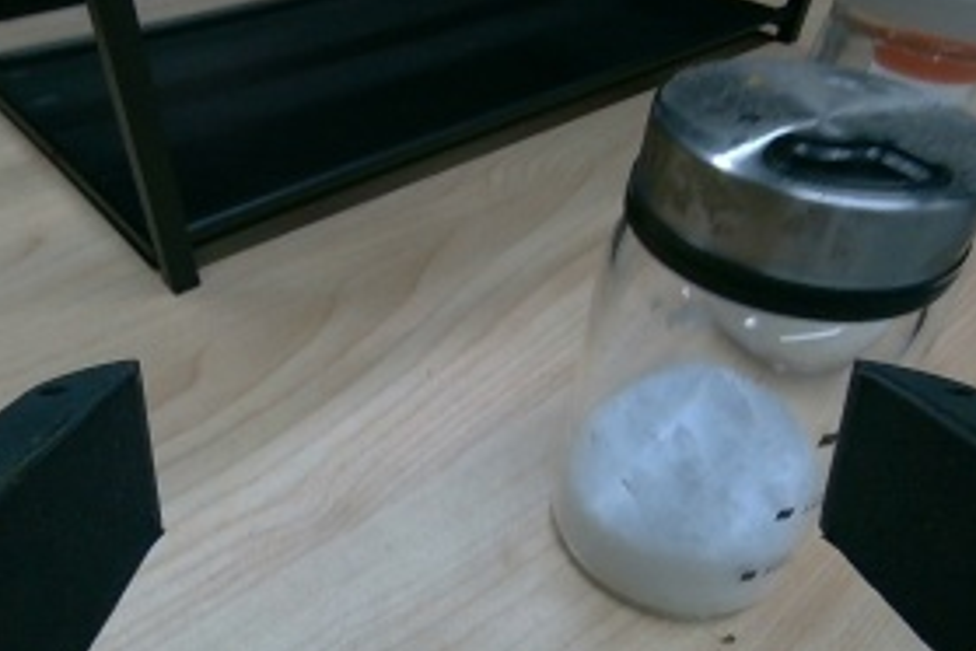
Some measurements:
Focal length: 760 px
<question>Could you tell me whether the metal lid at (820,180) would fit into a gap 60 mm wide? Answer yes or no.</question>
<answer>Yes</answer>
